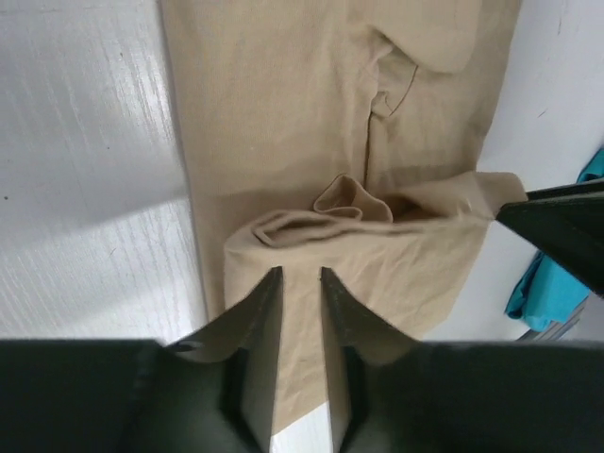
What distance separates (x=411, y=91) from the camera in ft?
0.699

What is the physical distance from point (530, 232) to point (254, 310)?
216 millimetres

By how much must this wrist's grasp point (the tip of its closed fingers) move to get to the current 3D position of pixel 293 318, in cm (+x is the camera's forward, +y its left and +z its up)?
(6.8, 0.1, -3.0)

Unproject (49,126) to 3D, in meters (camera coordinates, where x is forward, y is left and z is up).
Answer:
(0.129, 0.088, 0.039)

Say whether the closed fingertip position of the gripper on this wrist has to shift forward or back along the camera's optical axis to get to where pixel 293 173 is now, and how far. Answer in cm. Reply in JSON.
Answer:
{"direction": "forward", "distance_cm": 3.9}

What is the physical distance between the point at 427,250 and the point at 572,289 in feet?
1.133

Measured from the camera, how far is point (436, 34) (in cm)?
19.7

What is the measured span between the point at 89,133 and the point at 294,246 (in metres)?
0.099

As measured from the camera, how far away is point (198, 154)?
0.526 ft

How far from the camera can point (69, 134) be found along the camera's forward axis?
0.133m

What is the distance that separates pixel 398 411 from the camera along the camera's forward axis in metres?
0.032

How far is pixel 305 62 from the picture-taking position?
17.1 cm

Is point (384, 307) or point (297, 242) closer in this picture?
point (297, 242)

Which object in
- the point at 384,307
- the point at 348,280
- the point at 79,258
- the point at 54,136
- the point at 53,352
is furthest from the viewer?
the point at 384,307

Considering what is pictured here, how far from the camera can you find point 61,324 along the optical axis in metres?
0.160

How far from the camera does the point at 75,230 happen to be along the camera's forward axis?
0.148m

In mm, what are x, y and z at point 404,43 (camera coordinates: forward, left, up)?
(188, -56, 101)

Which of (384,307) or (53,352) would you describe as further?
(384,307)

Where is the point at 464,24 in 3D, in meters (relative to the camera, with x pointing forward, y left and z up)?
(0.207, -0.097, 0.123)

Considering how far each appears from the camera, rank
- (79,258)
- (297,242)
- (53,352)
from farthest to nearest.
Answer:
(297,242), (79,258), (53,352)

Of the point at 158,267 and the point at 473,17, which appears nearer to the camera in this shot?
the point at 158,267

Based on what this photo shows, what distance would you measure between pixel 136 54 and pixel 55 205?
0.065m

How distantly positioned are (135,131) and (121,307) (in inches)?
3.21

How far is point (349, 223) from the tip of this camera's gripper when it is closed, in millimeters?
62

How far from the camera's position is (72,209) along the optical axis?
0.144 metres

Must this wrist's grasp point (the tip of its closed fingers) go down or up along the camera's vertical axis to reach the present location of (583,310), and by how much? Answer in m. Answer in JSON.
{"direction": "down", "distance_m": 0.119}

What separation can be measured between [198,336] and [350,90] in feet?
0.507
